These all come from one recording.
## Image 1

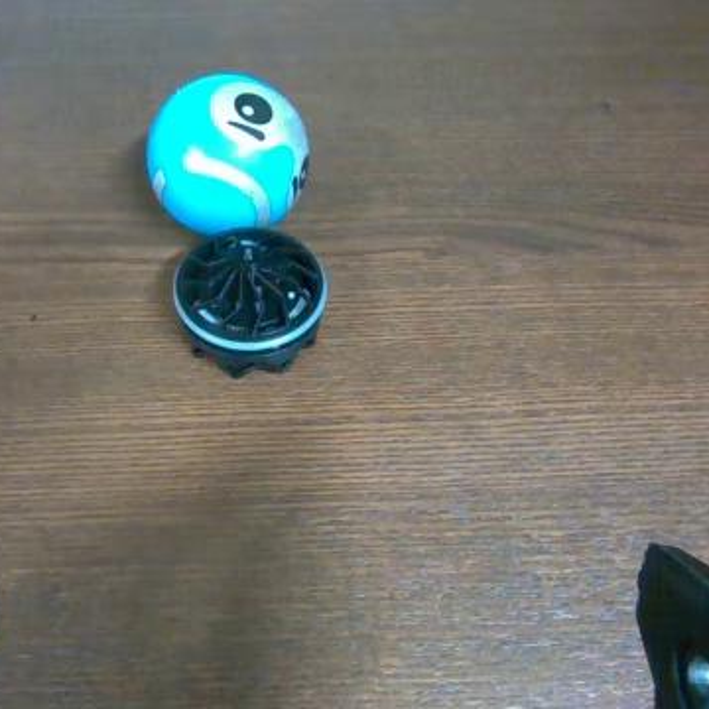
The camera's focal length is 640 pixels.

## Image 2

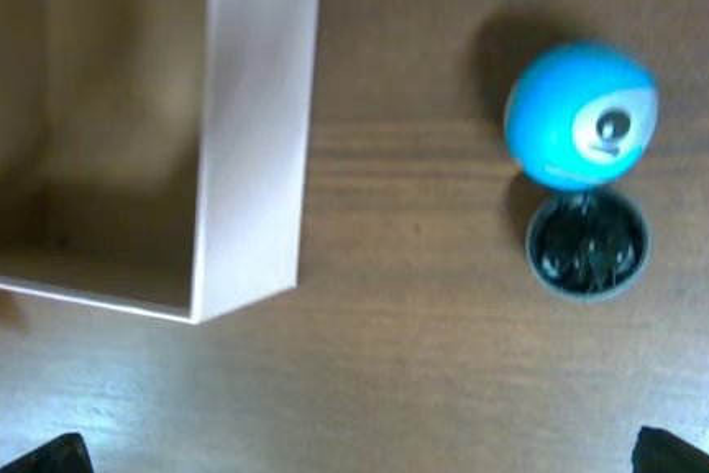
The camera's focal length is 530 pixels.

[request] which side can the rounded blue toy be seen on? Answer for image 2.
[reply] right
